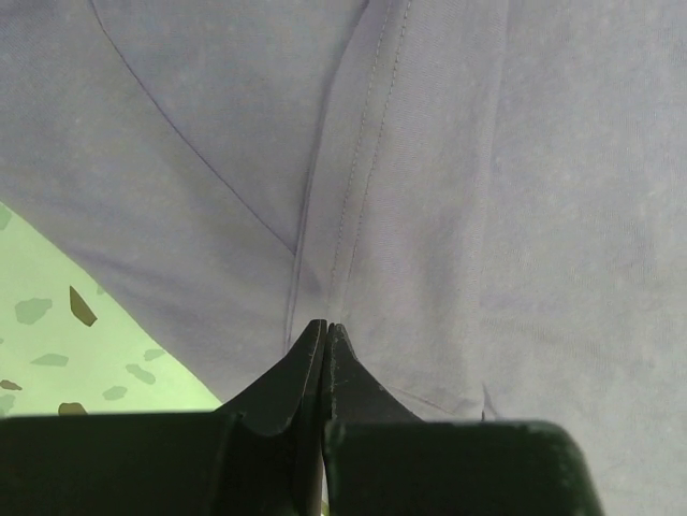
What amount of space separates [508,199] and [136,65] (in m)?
0.141

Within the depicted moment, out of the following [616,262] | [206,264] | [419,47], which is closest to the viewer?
[419,47]

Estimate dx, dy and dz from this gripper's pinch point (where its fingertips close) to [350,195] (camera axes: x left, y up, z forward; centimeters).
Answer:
(-0.8, 4.9, 0.6)

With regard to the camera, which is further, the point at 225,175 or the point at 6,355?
the point at 6,355

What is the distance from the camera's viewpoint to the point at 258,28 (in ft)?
0.443

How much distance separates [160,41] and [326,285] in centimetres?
10.1

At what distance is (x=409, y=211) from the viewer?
160 mm

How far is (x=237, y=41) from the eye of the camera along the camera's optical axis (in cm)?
13.5

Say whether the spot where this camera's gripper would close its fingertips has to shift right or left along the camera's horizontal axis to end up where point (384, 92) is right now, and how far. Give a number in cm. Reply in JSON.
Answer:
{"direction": "right", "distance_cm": 2.0}

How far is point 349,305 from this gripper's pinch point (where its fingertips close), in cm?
2.5

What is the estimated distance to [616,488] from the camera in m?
0.239

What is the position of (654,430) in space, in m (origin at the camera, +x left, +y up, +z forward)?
(-0.164, -0.091, 0.224)

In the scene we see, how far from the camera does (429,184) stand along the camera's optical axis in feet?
0.516

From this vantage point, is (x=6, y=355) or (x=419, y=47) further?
(x=6, y=355)

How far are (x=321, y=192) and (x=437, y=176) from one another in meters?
0.044

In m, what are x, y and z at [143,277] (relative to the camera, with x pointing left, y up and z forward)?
(0.080, -0.006, 0.161)

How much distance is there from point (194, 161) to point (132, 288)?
0.187 ft

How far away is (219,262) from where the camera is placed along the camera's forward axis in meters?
0.161

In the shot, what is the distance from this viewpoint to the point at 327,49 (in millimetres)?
139

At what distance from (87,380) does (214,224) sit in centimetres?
9.7

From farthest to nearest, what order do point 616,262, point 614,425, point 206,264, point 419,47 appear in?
point 614,425 > point 616,262 > point 206,264 > point 419,47

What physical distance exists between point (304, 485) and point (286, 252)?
0.318 ft

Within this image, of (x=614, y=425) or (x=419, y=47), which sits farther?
(x=614, y=425)

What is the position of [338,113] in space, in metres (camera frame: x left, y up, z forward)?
(0.004, 0.051, 0.144)

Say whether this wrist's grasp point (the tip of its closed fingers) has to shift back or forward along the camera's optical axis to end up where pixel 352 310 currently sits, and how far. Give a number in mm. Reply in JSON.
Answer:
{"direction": "forward", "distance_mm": 24}

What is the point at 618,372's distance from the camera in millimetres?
206

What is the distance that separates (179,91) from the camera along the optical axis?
0.139 metres
